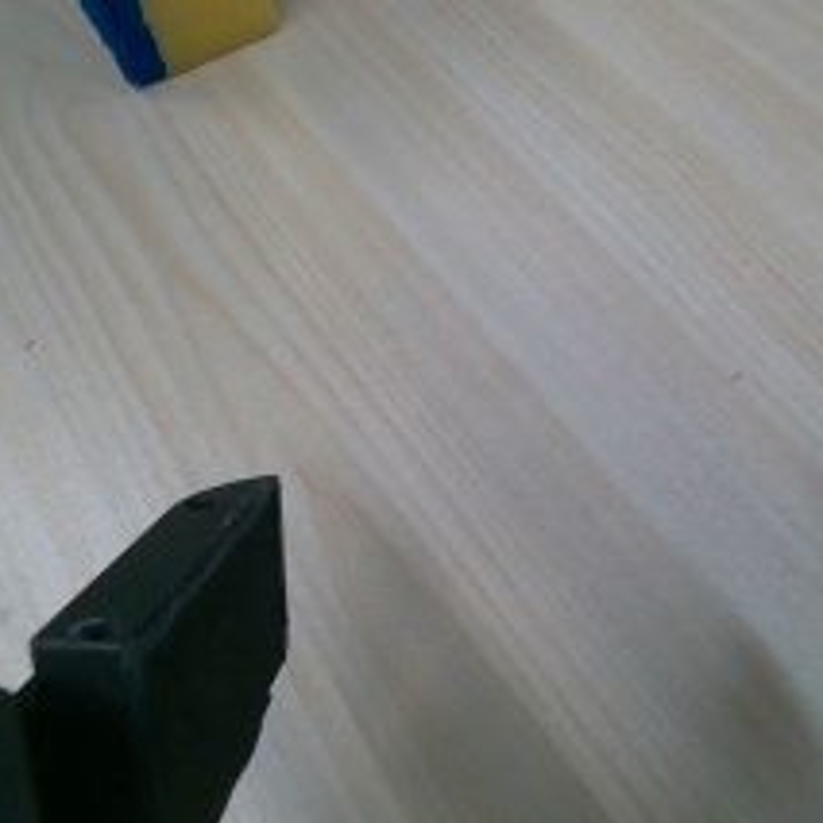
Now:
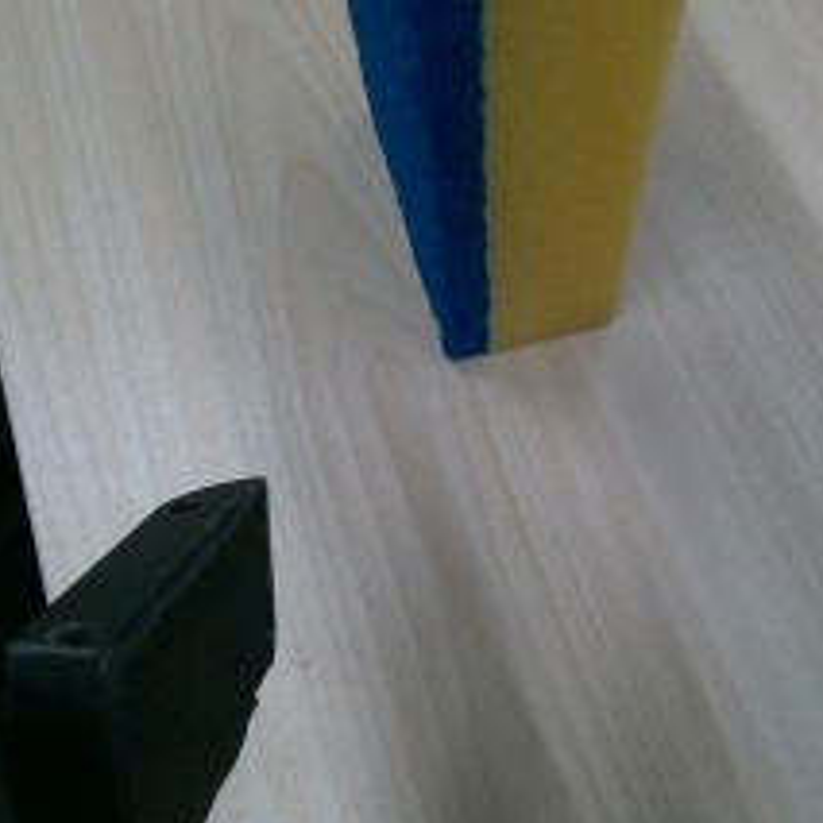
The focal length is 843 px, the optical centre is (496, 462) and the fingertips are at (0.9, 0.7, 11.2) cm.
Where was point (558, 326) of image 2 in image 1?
[230, 42]
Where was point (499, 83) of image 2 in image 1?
out of view
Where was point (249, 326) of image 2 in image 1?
out of view
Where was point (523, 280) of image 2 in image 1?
out of view
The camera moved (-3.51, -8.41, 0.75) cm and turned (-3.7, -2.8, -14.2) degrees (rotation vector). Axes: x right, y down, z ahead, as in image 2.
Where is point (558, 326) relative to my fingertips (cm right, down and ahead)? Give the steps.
Same point in image 1: (230, 42)
Lens distortion: small
Corrected for the turn = (230, 42) rotated by (3.7, 2.8, 14.2) degrees = (385, -72)
Disparity in y = -72 − 326 = -398 px
Pixels from centre = -72 − 462 = -534 px
Depth = (focal length × move down − pixels from centre × move ahead) / disparity = (843 × (-8.41) − (-534) × 0.75) / (-398) = (-7089.63 − (-400.5)) / (-398) = -6689.13 / (-398) = 16.8 cm
Right of the camera = (x − centre x) × depth / focal length = (558 − 496) × 16.8 / 843 = 1.2 cm
Down from the camera = (y − centre y) × depth / focal length = (326 − 462) × 16.8 / 843 = -2.7 cm
Offset = (right, down, depth) − fingertips = (1.2, -2.7, 16.8) − (0.9, 0.7, 11.2) = (0.3, -3.4, 5.6) cm
If I closed now, would that point be between the fingertips? no
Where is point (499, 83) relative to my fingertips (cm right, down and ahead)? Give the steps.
Same point in image 1: out of view, so can't triangulate
Depth ≈ 10.2 cm
Right of the camera = (x − centre x) × depth / focal length = (499 − 496) × 10.2 / 843 = 0.0 cm
Down from the camera = (y − centre y) × depth / focal length = (83 − 462) × 10.2 / 843 = -4.6 cm
Offset = (right, down, depth) − fingertips = (0.0, -4.6, 10.2) − (0.9, 0.7, 11.2) = (-0.9, -5.3, -1.0) cm
If I closed now, would that point be between the fingertips? no
